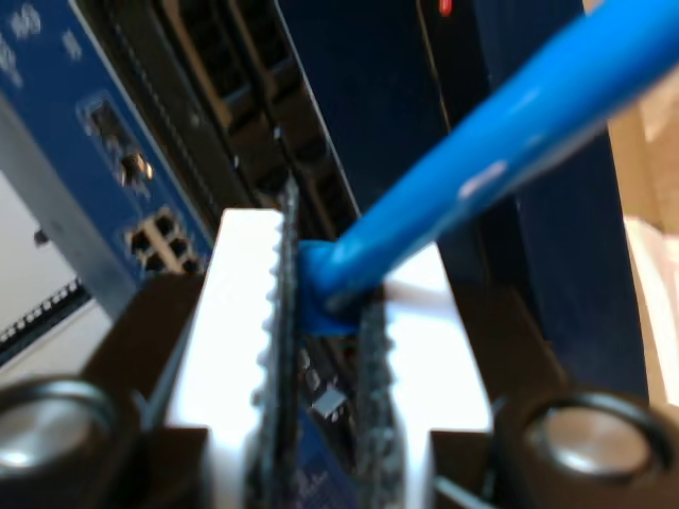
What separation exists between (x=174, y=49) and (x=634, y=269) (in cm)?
29.7

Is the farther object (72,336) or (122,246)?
(72,336)

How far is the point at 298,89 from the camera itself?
1.143ft

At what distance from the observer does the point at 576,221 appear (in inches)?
18.68

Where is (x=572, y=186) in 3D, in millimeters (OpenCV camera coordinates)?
(157, -46, 454)

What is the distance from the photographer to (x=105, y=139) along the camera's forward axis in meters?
0.302

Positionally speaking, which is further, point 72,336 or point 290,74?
point 72,336

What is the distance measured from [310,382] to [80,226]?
0.161m

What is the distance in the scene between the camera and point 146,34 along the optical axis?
294 mm

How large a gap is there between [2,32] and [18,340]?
793 millimetres

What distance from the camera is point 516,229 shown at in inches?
20.94

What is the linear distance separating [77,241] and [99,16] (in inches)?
5.88

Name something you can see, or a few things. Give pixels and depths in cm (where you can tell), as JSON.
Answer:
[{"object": "blue network switch", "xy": [96, 138], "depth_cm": 30.0}, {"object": "bright blue cable", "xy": [499, 138]}]

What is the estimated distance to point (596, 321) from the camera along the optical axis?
52.9cm

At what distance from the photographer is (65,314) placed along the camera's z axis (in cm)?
97.6

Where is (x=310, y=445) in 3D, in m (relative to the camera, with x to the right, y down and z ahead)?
(-0.023, 0.123, 0.412)

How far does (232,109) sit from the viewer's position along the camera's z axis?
32.6 cm

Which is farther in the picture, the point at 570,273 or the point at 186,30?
the point at 570,273
